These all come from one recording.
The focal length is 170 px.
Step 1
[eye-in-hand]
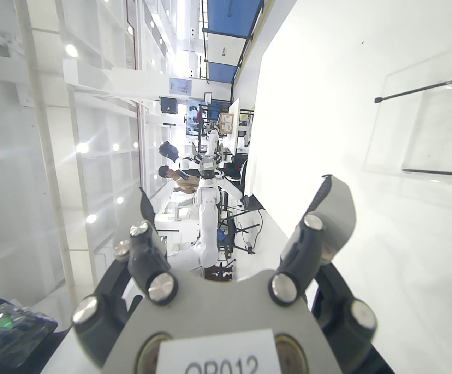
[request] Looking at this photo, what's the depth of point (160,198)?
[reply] about 575.3 cm
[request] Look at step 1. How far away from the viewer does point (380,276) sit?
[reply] about 17.9 cm
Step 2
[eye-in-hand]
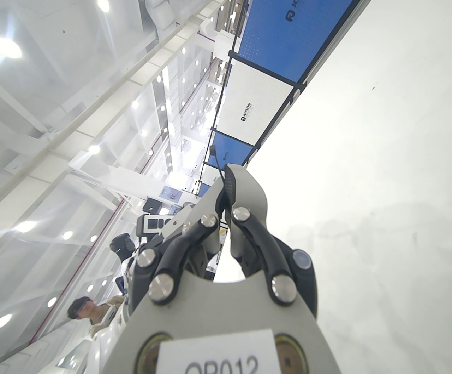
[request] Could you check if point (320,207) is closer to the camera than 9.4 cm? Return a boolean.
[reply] false
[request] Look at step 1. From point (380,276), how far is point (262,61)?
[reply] about 78.9 cm
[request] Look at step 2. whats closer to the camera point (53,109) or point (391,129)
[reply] point (391,129)
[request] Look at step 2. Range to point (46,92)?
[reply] about 502.3 cm
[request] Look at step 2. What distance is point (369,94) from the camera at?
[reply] about 19.6 cm
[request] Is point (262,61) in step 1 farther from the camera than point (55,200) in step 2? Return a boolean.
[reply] false
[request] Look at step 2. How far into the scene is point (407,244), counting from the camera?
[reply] about 11.0 cm
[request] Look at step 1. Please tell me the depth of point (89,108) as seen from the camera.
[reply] about 360.0 cm
